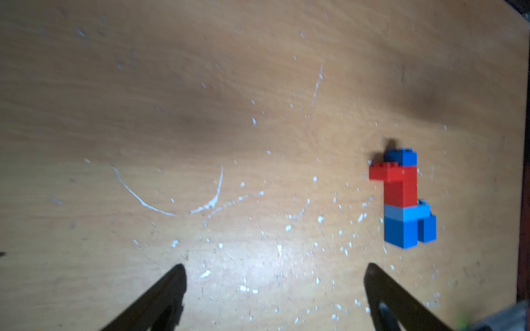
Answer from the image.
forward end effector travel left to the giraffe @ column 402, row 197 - 16.6 cm.
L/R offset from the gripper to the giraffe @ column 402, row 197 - Right: 19.7 cm.
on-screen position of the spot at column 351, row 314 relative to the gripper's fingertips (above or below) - Below.
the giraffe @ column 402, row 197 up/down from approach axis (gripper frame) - Down: 7.5 cm.
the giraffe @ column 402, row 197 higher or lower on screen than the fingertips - Higher.
